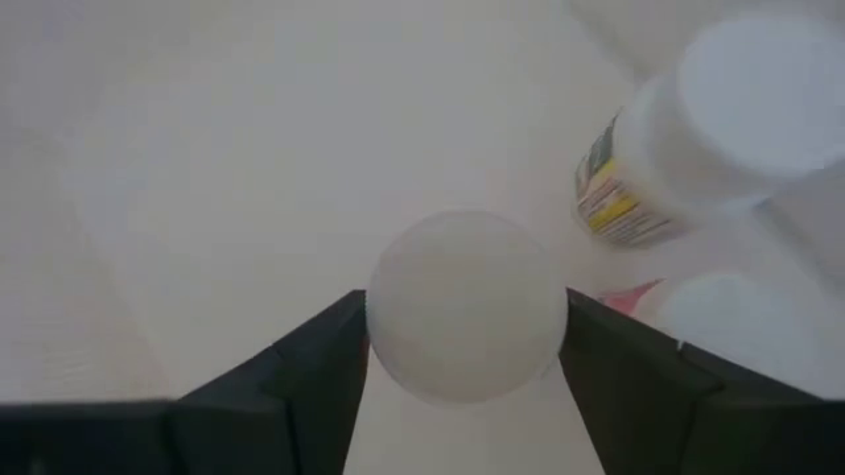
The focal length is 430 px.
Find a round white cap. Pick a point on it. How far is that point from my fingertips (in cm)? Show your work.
Where the fingertips would meet: at (464, 310), depth ≈ 10.9 cm
Round white cap: at (465, 292), depth ≈ 9.1 cm
Ahead = object depth - fingertip depth = 9.1 - 10.9 = -1.8 cm
Right of the fingertips ≈ -0.2 cm
Down from the fingertips ≈ -0.7 cm
Distance = √(ahead² + right² + down²) = √((-1.8)² + (-0.2)² + (-0.7)²) = 1.9 cm
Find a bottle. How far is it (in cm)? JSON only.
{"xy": [729, 127], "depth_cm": 10.5}
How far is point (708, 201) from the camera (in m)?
0.127
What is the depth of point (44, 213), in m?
0.220
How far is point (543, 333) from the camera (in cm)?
8.9
